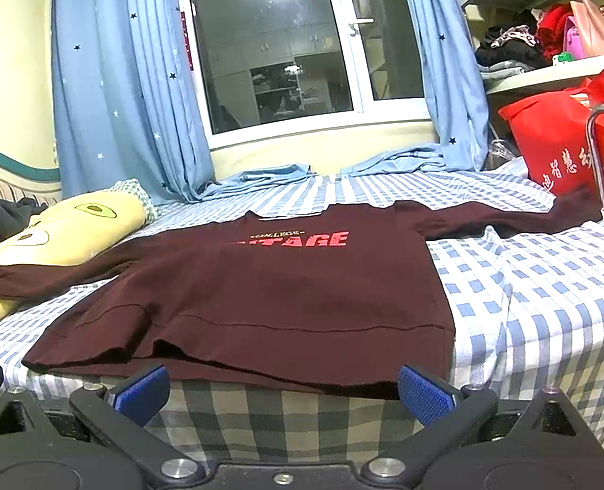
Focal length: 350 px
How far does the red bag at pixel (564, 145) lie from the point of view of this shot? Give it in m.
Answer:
0.579 metres
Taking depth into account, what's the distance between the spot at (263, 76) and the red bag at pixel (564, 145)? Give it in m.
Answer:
1.556 metres
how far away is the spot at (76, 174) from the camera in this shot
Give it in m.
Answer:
1.723 metres
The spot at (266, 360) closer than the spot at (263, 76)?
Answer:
Yes
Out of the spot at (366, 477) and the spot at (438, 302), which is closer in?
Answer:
The spot at (366, 477)
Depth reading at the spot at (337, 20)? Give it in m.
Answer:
1.616 metres
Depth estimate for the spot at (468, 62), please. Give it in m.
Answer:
1.269 metres
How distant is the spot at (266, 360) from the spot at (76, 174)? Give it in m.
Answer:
1.980 metres
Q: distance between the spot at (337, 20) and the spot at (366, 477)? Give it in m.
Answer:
2.018 metres
